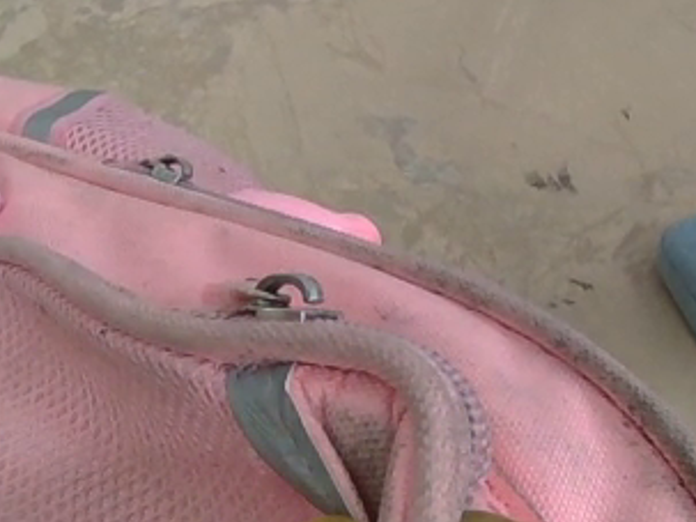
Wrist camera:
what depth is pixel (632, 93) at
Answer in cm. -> I'd estimate 56.9 cm.
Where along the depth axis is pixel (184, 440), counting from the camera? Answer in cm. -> It's about 12.2 cm away.
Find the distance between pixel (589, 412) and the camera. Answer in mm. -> It's 122 mm away.
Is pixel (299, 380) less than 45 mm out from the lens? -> No.
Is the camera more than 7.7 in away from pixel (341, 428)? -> No.
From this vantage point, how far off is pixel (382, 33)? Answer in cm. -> Roughly 54.7 cm from the viewpoint.
